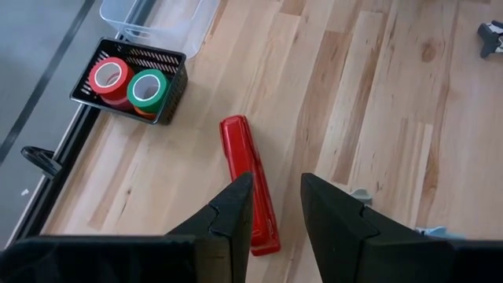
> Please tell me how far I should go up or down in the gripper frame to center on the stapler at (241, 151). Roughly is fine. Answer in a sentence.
Go 6 centimetres down.
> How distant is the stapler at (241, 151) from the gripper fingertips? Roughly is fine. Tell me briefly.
Around 21 centimetres, I'd say.
